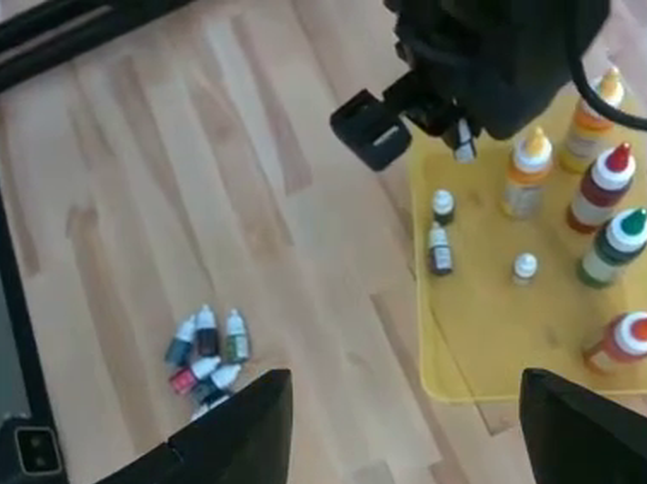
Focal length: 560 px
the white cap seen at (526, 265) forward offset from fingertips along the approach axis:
0.346 m
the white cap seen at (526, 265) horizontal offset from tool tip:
right by 0.122 m
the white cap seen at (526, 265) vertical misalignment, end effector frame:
down by 0.077 m
